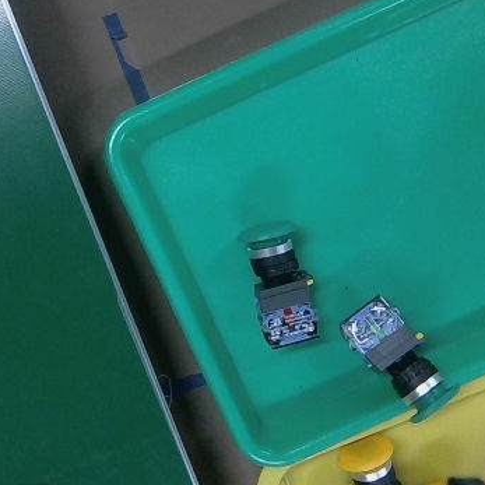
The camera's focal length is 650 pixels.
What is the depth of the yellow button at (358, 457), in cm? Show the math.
Actual size ≈ 3.8 cm
Edges: (338, 464), (391, 446)
Size in the image = √((391 - 338)² + (464 - 446)²) = 56 px
Distance from the camera = focal length × actual size / size in the image = 650 × 3.8 / 56 = 44.1 cm
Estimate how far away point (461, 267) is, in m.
0.446
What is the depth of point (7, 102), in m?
0.356
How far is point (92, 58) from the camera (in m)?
0.421
